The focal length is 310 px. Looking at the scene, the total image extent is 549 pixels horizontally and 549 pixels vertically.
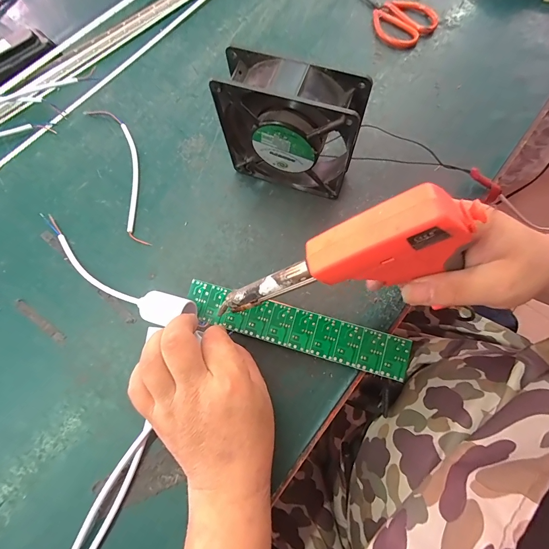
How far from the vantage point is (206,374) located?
210mm

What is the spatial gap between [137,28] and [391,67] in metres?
0.351

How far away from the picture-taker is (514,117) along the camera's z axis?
1.137ft

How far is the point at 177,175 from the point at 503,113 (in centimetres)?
37.8

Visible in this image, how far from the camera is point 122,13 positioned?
0.434m

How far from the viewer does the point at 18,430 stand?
0.270 m

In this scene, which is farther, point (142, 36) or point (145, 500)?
point (142, 36)

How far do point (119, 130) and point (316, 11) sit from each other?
317 mm

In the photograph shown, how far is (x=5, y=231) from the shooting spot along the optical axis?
333 millimetres

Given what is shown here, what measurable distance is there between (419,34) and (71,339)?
54.3 cm

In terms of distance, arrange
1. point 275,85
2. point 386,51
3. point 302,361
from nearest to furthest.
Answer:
1. point 275,85
2. point 302,361
3. point 386,51

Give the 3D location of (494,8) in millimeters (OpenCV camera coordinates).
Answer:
(298, -360, 414)

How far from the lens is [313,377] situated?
0.276 m

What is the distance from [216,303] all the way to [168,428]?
0.110m

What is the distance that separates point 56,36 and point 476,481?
82.1cm

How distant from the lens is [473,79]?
365mm

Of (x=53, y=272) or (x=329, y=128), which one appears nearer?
(x=329, y=128)

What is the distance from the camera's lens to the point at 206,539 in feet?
0.654

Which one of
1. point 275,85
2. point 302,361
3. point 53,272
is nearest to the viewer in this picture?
point 275,85

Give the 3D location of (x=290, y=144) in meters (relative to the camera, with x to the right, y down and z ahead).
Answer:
(0.014, -0.115, 0.271)

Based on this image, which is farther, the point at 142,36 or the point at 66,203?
the point at 142,36

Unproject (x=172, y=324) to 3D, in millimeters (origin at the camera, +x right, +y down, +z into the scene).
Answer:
(-74, 36, 221)

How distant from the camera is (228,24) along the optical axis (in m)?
0.425
